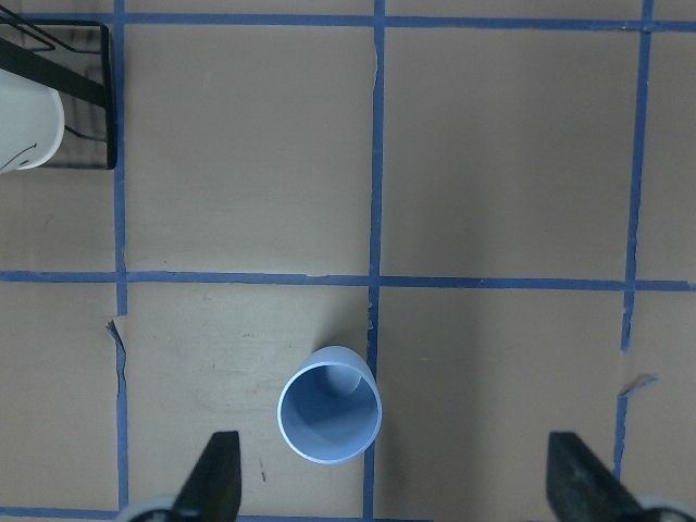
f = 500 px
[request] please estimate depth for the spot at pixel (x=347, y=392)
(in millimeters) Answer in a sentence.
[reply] Relative to the camera, the spot at pixel (x=347, y=392) sits at a depth of 483 mm.
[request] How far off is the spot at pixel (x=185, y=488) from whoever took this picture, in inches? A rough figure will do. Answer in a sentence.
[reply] From where the picture was taken, the spot at pixel (x=185, y=488) is about 5 in away.
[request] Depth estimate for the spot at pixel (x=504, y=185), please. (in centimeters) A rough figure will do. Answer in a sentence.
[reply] Looking through the camera, the spot at pixel (x=504, y=185) is about 47 cm away.
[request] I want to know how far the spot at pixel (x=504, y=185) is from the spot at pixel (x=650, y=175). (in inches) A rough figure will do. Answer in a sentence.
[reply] The straight-line distance between the spot at pixel (x=504, y=185) and the spot at pixel (x=650, y=175) is 5 in.
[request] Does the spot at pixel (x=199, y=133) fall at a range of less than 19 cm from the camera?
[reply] no
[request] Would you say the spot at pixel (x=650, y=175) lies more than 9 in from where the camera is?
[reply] yes
